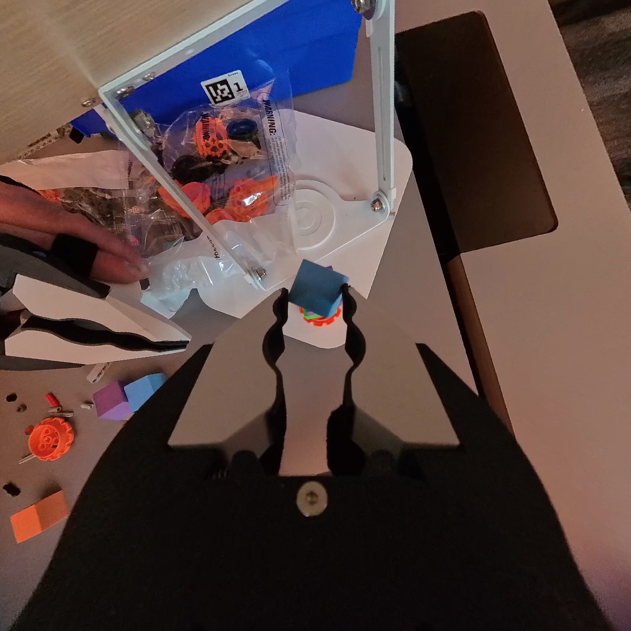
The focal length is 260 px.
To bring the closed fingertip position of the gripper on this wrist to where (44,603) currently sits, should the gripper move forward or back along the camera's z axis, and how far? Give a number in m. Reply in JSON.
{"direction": "back", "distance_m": 0.112}

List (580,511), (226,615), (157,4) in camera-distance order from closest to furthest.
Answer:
(226,615), (157,4), (580,511)

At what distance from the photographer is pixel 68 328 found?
0.589 ft

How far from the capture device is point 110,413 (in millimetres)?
244

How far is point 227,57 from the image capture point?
0.763 feet

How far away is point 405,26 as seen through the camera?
0.289 m

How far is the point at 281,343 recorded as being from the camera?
0.115 m

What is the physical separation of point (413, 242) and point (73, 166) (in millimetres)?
358

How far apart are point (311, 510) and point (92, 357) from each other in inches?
8.19

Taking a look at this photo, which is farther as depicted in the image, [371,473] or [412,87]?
[412,87]

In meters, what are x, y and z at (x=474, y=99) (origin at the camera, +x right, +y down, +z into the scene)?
(0.164, -0.223, 0.273)

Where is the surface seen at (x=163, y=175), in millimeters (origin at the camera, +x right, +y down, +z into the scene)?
(-85, -78, 147)

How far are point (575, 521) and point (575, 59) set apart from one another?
1.597 metres

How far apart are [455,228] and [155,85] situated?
1.018 feet

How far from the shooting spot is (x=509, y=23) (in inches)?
10.96

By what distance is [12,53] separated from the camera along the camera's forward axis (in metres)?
0.074

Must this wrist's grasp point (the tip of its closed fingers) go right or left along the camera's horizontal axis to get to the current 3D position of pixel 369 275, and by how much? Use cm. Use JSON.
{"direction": "right", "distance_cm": 5.2}

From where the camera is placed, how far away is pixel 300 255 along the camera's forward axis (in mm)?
261

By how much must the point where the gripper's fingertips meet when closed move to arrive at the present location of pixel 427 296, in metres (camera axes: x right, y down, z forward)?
(0.107, -0.004, 0.103)

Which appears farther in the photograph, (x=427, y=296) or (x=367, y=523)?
(x=427, y=296)

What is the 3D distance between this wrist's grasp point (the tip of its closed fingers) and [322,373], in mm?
126

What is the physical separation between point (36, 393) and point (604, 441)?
1.793 ft

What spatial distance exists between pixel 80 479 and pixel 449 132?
0.513 m

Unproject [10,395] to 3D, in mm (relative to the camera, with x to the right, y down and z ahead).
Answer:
(-320, 84, 278)

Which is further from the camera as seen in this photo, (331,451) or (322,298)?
(331,451)

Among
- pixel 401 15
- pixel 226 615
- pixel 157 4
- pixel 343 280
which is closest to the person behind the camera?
pixel 226 615

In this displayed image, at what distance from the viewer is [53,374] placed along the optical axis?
28.0 centimetres
